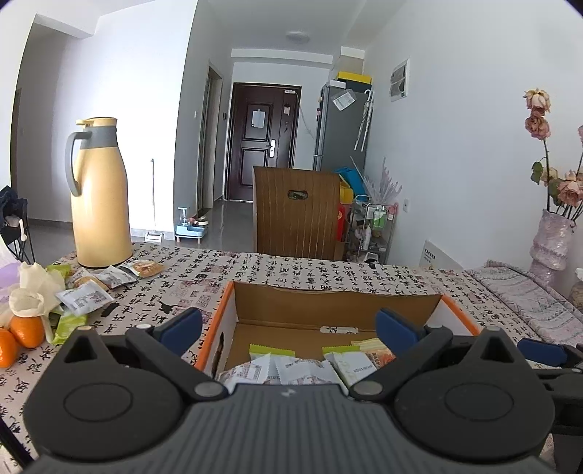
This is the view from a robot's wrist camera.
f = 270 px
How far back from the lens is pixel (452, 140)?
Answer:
1.22 m
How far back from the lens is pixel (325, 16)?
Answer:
2.30 m
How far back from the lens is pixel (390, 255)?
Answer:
2.05 m
